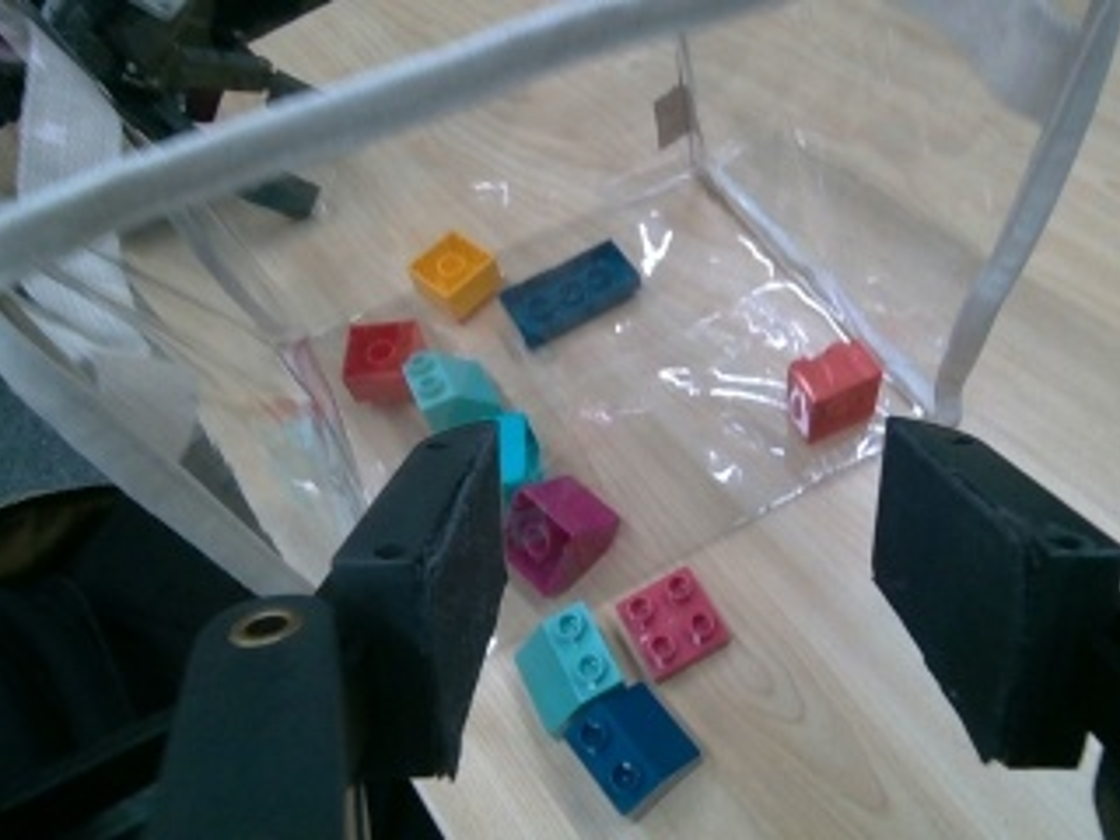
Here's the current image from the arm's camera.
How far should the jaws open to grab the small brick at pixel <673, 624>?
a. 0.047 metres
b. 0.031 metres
b. 0.031 metres
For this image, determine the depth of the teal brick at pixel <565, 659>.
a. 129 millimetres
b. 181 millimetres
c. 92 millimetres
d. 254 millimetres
d. 254 millimetres
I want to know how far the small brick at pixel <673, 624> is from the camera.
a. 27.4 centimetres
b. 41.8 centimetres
a. 27.4 centimetres
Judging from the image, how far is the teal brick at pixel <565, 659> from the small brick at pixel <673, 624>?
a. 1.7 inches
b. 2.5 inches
a. 1.7 inches
